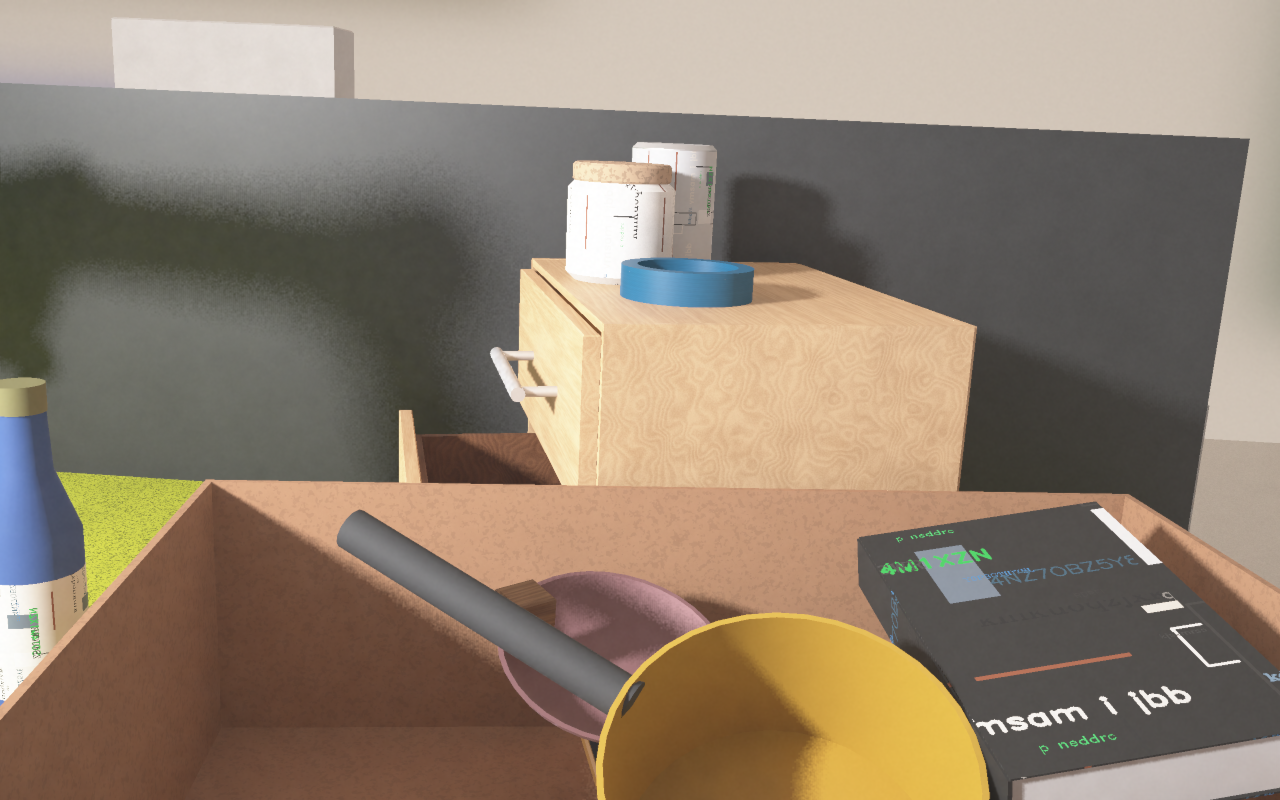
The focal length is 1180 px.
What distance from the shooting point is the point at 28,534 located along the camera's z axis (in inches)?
27.27

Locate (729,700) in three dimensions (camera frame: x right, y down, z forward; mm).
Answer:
(47, 157, 613)

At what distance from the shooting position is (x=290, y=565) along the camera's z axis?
0.743 metres

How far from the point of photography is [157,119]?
118.7 cm

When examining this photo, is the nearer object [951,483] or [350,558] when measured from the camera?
[350,558]

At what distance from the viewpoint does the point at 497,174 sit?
1175 millimetres

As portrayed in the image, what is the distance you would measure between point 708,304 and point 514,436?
0.331 metres

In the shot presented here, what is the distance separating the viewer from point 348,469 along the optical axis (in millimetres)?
1257

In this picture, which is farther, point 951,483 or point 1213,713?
point 951,483

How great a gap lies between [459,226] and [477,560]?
0.524m

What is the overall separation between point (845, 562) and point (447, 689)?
0.902ft

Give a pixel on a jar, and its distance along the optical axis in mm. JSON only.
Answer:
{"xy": [617, 217], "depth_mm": 918}

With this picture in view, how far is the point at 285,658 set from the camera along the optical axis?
757mm

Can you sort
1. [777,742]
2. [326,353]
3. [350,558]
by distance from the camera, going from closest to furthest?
[777,742] → [350,558] → [326,353]

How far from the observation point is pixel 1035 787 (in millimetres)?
496

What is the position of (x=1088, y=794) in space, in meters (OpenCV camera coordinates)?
(0.191, 0.168, 0.501)

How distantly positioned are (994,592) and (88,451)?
3.357 ft

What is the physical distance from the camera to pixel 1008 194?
3.753ft
